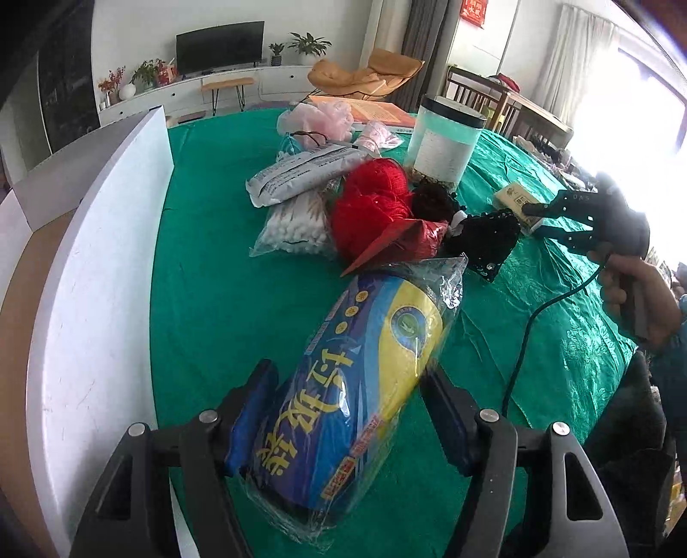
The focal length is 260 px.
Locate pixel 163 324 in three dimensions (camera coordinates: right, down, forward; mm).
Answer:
(-129, 21, 154)

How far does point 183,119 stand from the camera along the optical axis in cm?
164.7

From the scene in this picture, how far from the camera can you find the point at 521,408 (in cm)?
15.3

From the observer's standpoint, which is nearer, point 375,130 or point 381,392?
point 381,392

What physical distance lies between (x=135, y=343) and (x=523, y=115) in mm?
3611

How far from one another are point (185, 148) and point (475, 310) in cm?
44.3

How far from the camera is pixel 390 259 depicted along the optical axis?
0.153 meters

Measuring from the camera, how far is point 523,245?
0.885ft

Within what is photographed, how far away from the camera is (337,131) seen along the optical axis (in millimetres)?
274

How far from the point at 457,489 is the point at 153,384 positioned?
0.664 ft

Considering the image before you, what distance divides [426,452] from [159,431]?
13.9 centimetres

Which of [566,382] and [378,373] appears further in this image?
[566,382]

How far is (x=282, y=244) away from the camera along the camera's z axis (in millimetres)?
187

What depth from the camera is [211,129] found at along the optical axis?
0.354 meters

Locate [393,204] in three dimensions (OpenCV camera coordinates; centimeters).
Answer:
(3.4, -6.6, 18.4)

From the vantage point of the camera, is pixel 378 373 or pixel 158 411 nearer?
pixel 378 373

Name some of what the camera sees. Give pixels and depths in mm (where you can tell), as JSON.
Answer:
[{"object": "orange book", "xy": [378, 113], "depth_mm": 417}, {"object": "green tablecloth", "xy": [223, 301], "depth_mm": 174}, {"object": "black lid", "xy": [453, 110], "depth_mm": 215}, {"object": "white packet", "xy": [301, 176], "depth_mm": 206}, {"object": "red foil bag", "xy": [404, 245], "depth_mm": 149}, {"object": "white board", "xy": [99, 241]}]

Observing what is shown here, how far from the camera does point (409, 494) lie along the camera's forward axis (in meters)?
0.117
